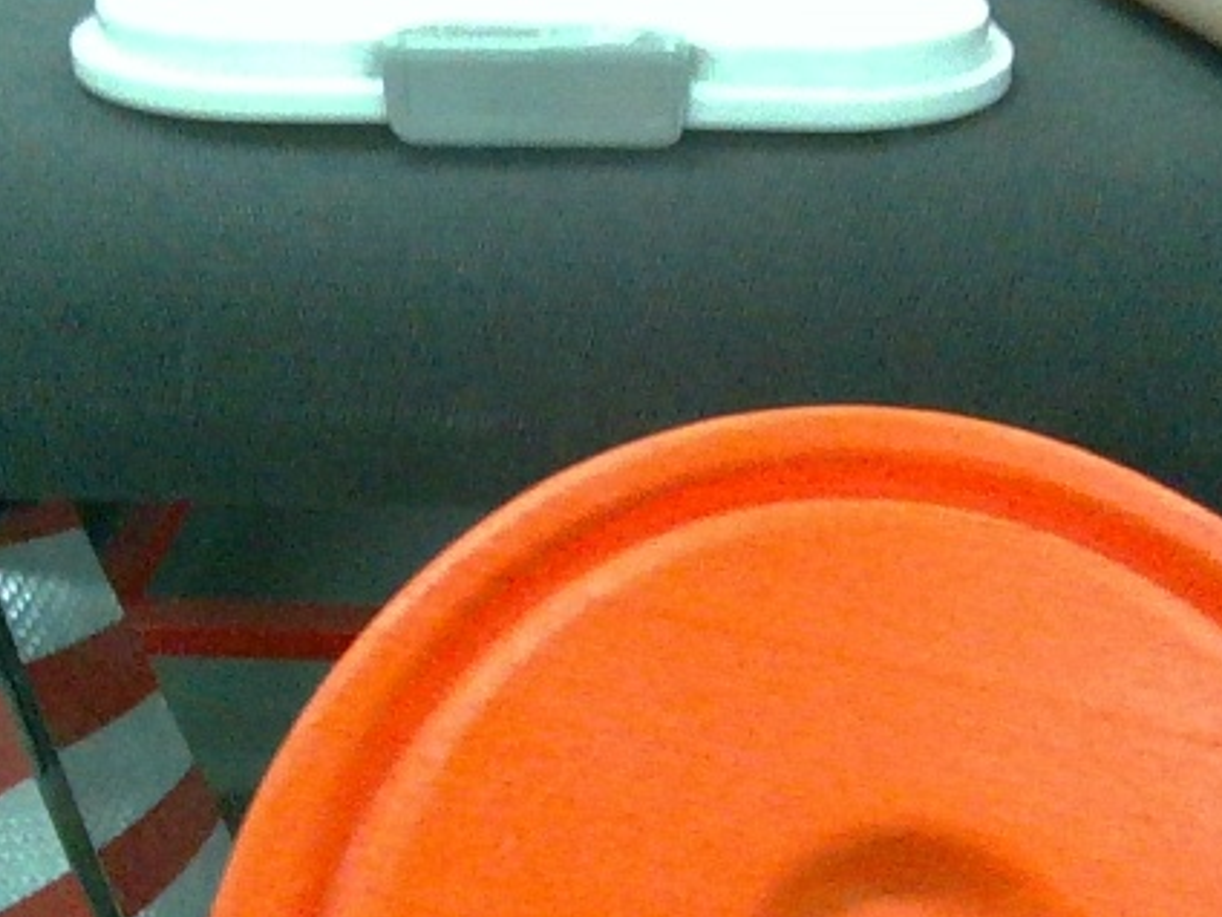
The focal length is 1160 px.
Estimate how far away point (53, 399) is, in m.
0.246
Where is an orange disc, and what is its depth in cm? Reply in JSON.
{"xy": [713, 739], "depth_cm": 6.8}
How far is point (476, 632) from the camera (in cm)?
7.1
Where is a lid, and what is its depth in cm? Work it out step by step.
Location: (252, 21)
Endpoints: (96, 4), (987, 4)
Apparent size = 987 - 96 = 891 px
True size ≈ 20.8 cm
Distance = focal length * true size / apparent size = 1160 * 20.8 / 891 = 27.1 cm
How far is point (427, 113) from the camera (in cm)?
24.8
